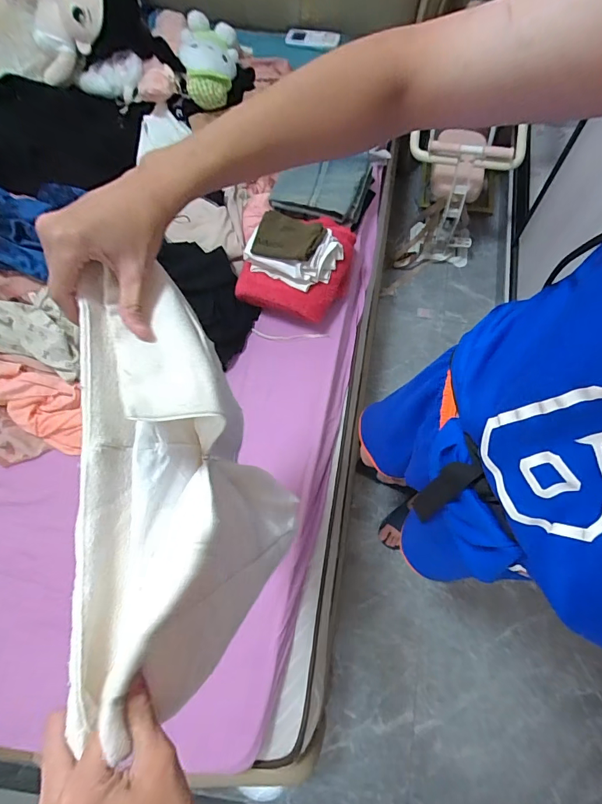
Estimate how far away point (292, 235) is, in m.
0.912
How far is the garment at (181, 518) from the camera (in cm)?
40.0
